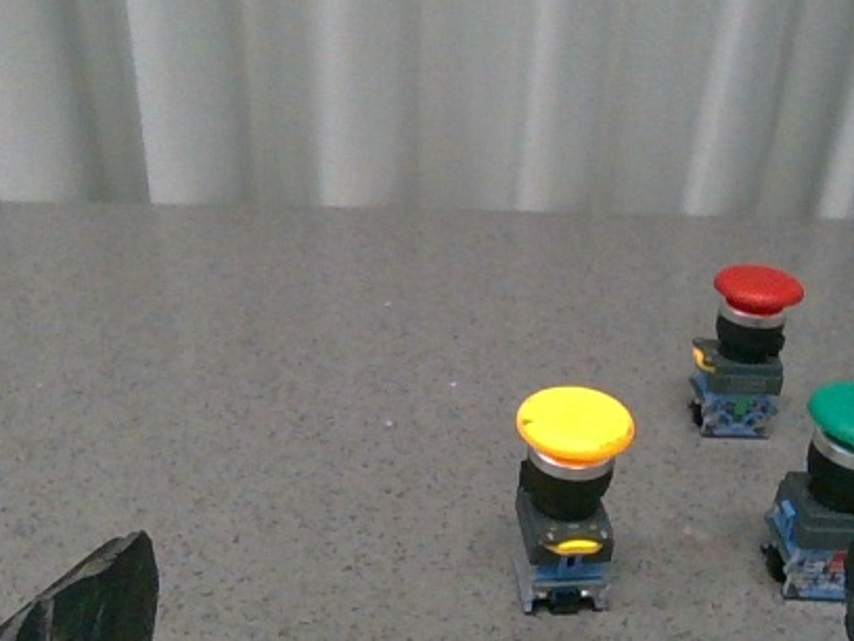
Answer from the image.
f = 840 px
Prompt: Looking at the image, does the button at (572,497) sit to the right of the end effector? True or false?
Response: True.

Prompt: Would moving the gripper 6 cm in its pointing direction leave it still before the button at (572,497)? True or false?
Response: True.

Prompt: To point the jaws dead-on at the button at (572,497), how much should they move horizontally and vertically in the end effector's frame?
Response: Right: 4.3 cm, then down: 10.3 cm.

